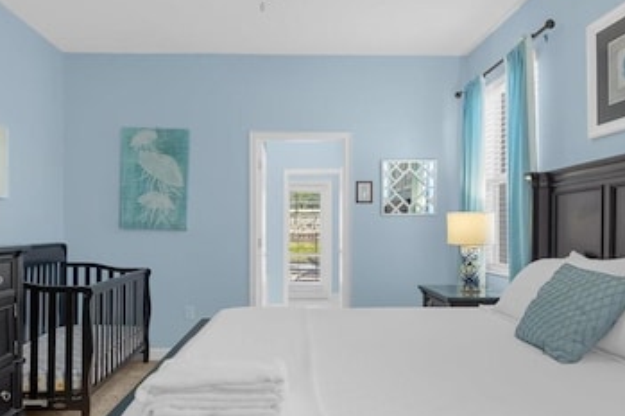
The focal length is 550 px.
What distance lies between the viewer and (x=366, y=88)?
4940mm

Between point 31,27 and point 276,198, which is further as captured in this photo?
point 276,198

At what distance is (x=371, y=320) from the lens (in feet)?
8.31

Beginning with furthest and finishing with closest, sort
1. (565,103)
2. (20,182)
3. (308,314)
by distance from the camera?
1. (20,182)
2. (565,103)
3. (308,314)

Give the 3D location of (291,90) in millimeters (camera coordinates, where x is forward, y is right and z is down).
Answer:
(4909, -197, -1001)

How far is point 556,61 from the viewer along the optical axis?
3.42 m

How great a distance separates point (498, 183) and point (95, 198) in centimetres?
335

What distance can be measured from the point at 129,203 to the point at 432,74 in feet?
9.37

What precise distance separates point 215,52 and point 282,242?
4.03 metres

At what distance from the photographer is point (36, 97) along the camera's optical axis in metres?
4.28

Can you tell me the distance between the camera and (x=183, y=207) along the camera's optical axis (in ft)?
15.7

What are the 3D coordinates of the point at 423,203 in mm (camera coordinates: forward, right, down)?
(4919, 964, -24)

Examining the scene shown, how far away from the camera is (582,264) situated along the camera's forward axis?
233 cm

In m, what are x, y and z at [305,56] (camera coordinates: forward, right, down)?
(4.91, -0.07, -1.29)

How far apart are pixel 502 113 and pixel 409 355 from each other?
295 cm

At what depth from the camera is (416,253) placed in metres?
4.91

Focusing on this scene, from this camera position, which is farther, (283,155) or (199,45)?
(283,155)

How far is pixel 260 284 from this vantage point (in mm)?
4817

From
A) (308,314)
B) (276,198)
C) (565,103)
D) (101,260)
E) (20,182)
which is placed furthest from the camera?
(276,198)

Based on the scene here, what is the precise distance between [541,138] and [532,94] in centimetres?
28

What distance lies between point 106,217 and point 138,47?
1.46 m

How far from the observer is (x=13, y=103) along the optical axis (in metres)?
3.91

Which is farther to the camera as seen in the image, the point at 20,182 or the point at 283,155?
the point at 283,155
